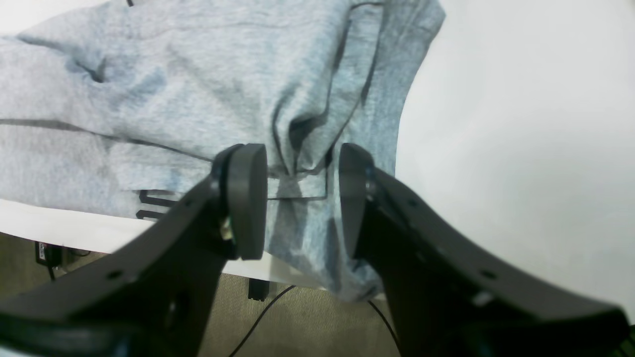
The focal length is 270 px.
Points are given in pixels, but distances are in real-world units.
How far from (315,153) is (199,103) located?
0.265 feet

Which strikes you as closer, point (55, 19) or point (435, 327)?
point (435, 327)

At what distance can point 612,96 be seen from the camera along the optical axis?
0.503ft

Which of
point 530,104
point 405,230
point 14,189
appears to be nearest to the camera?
point 405,230

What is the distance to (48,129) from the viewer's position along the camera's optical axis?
0.213 m

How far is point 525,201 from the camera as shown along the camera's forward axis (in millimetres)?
168

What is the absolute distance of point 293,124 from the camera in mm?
154

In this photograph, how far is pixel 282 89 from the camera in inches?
5.80

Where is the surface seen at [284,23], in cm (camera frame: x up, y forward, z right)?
(9.2, 16.0, -2.0)

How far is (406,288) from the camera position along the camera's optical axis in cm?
7.2

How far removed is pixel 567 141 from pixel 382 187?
0.152m

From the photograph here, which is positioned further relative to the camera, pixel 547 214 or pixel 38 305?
pixel 547 214

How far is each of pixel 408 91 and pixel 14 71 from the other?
0.908 feet

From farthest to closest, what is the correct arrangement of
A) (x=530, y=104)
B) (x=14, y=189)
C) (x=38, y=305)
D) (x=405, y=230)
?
(x=14, y=189) → (x=530, y=104) → (x=405, y=230) → (x=38, y=305)

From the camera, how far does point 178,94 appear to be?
0.175 metres

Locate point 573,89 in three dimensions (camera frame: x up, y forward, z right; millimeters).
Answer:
(52, 156, 148)

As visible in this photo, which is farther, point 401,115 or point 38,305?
point 401,115

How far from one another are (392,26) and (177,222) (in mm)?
162

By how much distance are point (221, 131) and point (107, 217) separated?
13.3 cm

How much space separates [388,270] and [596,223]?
0.170m

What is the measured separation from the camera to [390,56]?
167 mm

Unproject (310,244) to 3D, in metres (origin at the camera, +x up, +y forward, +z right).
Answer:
(-0.041, 0.173, -0.005)

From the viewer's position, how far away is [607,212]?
16.1 centimetres
